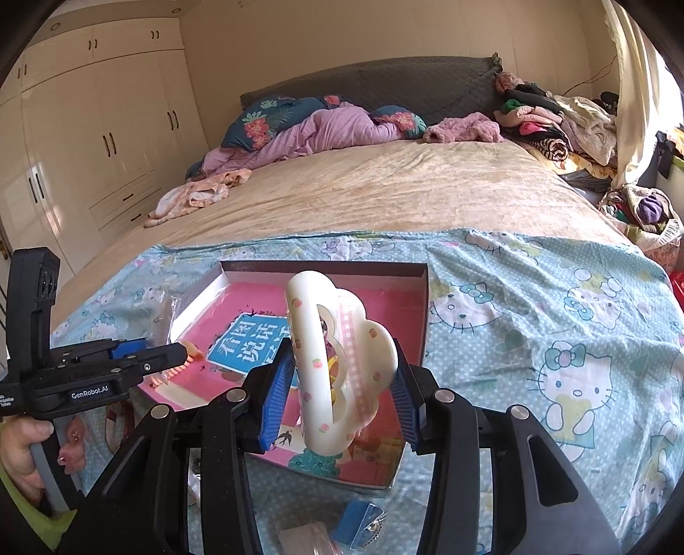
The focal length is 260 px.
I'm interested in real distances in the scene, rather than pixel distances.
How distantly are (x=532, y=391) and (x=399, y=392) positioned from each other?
156 millimetres

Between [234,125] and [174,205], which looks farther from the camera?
[234,125]

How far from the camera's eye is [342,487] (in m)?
0.142

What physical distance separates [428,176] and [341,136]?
82.5 cm

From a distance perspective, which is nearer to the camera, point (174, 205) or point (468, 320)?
point (468, 320)

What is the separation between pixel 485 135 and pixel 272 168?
1109 mm

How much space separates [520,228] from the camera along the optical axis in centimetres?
37.0

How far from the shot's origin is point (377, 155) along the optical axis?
3.316ft

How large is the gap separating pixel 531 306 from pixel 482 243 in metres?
0.140

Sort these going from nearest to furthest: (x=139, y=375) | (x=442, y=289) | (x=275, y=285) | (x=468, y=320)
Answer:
(x=139, y=375) < (x=468, y=320) < (x=442, y=289) < (x=275, y=285)

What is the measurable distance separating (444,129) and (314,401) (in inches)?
55.54

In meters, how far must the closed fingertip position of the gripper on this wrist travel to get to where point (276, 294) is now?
0.222

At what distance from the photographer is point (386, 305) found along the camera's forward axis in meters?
0.284

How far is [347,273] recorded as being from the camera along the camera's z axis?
312 mm

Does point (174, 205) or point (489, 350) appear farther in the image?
point (174, 205)

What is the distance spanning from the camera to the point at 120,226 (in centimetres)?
162.0

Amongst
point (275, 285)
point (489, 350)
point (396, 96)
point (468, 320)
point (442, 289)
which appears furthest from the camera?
point (396, 96)

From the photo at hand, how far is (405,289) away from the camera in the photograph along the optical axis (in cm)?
29.2

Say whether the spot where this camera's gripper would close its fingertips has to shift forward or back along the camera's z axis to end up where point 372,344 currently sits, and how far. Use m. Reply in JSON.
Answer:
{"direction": "back", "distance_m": 0.028}

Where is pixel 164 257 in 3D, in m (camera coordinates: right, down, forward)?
(-0.433, -0.057, 0.543)

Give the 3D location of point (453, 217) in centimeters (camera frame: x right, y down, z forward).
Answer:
(21.1, -11.6, 44.3)

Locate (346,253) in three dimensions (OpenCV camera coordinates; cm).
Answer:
(1.0, -4.0, 39.0)

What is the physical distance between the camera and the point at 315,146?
1.326m

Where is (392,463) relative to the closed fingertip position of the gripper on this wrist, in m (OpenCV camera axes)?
(0.035, 0.090, 0.017)

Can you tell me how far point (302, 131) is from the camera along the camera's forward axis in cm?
129.1

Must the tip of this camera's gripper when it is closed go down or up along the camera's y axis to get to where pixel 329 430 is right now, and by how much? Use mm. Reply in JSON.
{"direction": "down", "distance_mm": 21}

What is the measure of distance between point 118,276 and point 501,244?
836 millimetres
